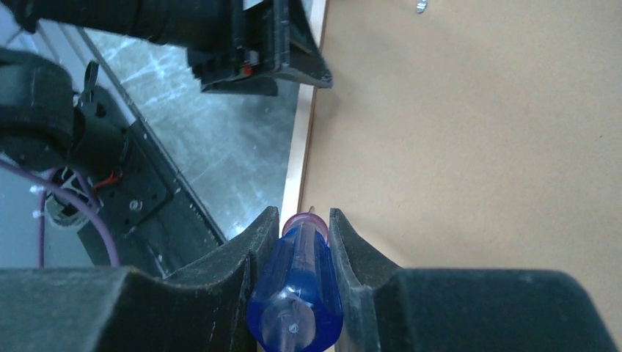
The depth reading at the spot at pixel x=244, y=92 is 31.0 cm.
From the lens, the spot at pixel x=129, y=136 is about 36.4 cm away.
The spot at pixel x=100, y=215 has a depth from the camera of 35.2 cm.
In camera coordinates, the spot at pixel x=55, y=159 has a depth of 28.5 cm.
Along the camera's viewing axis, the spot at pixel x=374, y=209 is 28.4 cm out.
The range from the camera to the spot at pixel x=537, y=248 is 24.8 cm.
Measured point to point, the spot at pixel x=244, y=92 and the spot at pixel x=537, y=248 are 28.7 cm apart.
